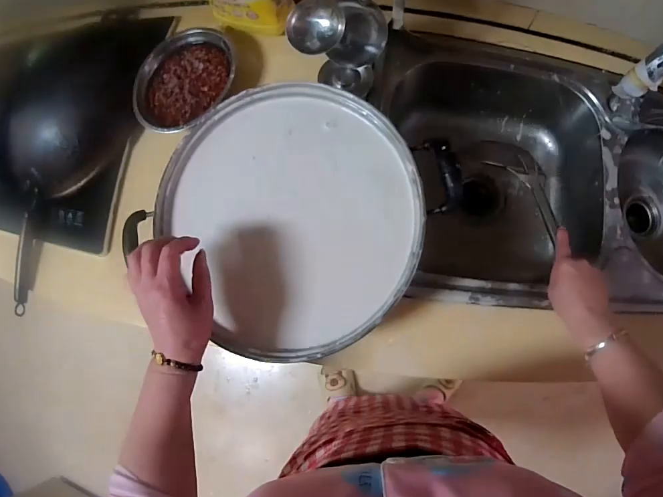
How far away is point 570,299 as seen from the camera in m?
0.427

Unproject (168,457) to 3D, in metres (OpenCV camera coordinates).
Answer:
(-0.167, 0.196, 0.337)

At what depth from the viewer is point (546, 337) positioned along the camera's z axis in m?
0.519

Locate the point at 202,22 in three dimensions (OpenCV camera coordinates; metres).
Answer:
(-0.257, -0.393, 0.646)

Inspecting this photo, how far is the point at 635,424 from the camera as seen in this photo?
301 mm

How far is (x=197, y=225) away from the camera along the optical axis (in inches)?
20.22

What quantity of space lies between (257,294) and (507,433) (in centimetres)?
115.4

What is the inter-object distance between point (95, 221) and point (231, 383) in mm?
925

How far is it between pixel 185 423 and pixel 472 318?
0.382 m

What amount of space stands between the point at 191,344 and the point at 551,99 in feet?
2.260

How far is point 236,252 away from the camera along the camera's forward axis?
0.509m

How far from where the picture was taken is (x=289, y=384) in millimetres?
1322

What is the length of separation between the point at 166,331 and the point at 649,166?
923 mm

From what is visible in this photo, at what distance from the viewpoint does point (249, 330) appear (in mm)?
486

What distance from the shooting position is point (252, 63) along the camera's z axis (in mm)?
629

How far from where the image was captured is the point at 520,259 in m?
0.791

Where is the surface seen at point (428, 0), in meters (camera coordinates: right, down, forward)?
(0.136, -0.395, 0.561)
